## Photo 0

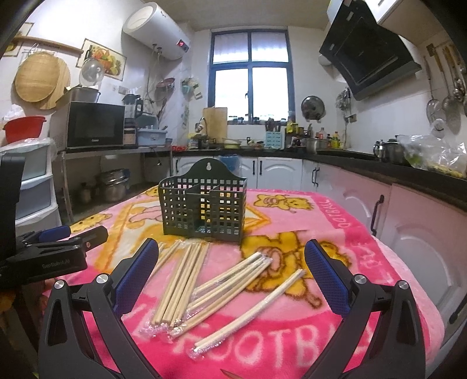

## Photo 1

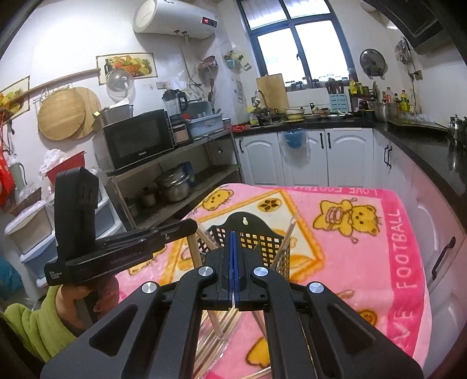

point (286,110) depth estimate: 63.0 inches
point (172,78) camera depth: 56.6 inches
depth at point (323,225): 18.1 inches
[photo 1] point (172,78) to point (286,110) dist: 46.3 inches
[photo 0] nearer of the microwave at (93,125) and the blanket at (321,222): the blanket
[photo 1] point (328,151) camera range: 49.9 inches
